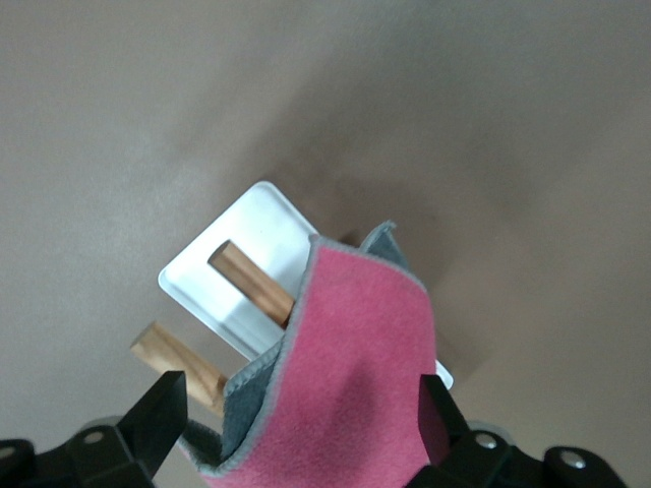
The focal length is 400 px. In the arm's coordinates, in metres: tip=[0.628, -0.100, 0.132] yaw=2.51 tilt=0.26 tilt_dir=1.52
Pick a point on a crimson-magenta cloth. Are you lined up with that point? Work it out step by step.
Crimson-magenta cloth: pixel (336, 424)
Where the gripper would land: (303, 397)
Error right in the picture ≈ 0.013 m
Error up in the picture ≈ -0.013 m
Picture right, in the arm's axes = (cos(yaw), sin(yaw)) = (cos(2.51), sin(2.51)) = (-0.807, 0.590)
Picture up, in the arm's axes = (-sin(yaw), cos(yaw)) = (-0.590, -0.807)
Move = error right · picture right + error up · picture up = 0.013 · (-0.807, 0.590) + (-0.013) · (-0.590, -0.807) = (-0.003, 0.018) m
New position = tip + move = (0.628, -0.100) + (-0.003, 0.018) = (0.625, -0.082) m
Distance to move = √((-0.003)² + 0.018²) = 0.018 m
Lined up (within 0.02 m)? 0.018 < 0.02, so yes
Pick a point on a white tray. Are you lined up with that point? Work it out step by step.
White tray: pixel (265, 226)
Where the gripper would land: (303, 397)
Error right in the picture ≈ -0.013 m
Error up in the picture ≈ 0.043 m
Picture right, in the arm's axes = (cos(yaw), sin(yaw)) = (cos(2.51), sin(2.51)) = (-0.807, 0.590)
Picture up, in the arm's axes = (-sin(yaw), cos(yaw)) = (-0.590, -0.807)
Move = error right · picture right + error up · picture up = -0.013 · (-0.807, 0.590) + 0.043 · (-0.590, -0.807) = (-0.015, -0.042) m
New position = tip + move = (0.628, -0.100) + (-0.015, -0.042) = (0.613, -0.142) m
Distance to move = √((-0.015)² + (-0.042)²) = 0.045 m
Lined up (within 0.02 m)? 0.045 ≥ 0.02, so no
